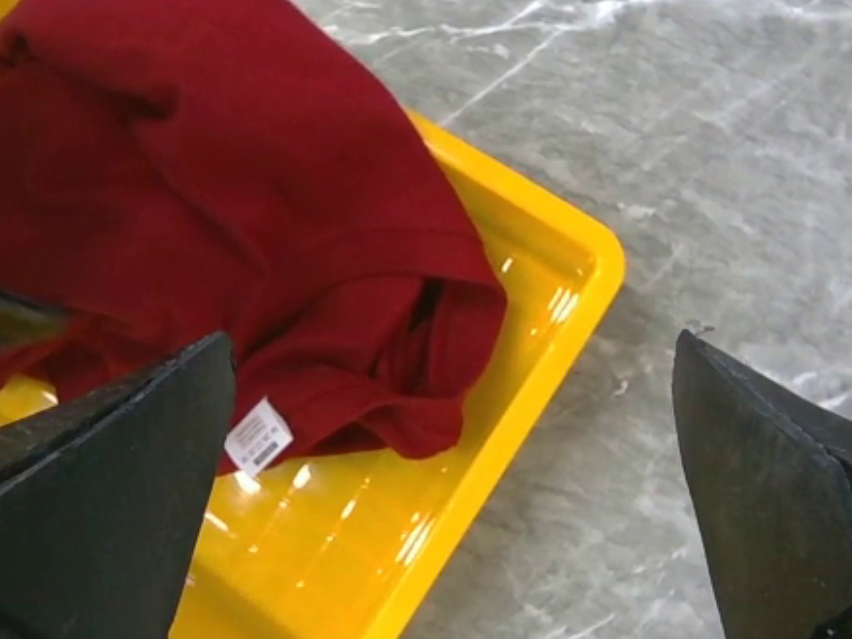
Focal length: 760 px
Q1. Say whether the red cloth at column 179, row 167 is left of the gripper. True or false?
A1. True.

Q2. Is the yellow tray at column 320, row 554 left or right of the robot hand?
A2. Left.

Q3. How far off is the small white tag from the hand's fingertips?
A3. 18.1 cm.

Q4. Quick one: depth of the red cloth?
A4. 27.9 cm.

Q5. The yellow tray: still ahead of the fingertips after they advance 2 cm in the direction they face? True or false?
A5. True.

